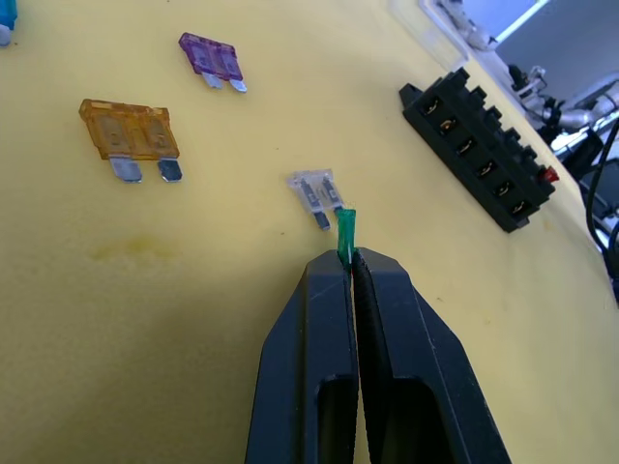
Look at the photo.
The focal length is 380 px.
From one end to the other, the black fuse box is roughly 4 inches.
Between the red fuse at (548,176) and the green fuse at (346,233), the object deeper in the scene is the red fuse.
As for the purple fuse at (215,58) and the black fuse box, the farther away is the black fuse box.
Judging by eye, the amber fuse at (131,134) is 4 inches from the camera.
Taking depth into account, the purple fuse at (215,58) and the grey fuse at (317,193) are 2 inches apart.
